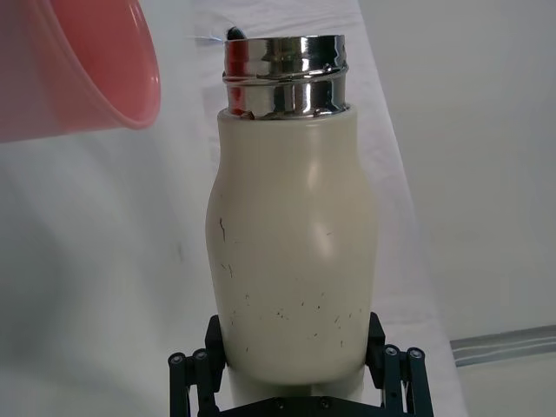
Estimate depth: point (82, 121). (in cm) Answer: Depth: 10.1 centimeters.
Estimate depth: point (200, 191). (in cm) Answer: Depth: 45.5 centimeters.
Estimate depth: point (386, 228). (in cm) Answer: Depth: 54.0 centimeters.
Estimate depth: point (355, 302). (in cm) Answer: Depth: 12.7 centimeters.
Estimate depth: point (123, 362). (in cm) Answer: Depth: 21.5 centimeters.
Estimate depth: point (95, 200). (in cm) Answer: Depth: 22.1 centimeters.
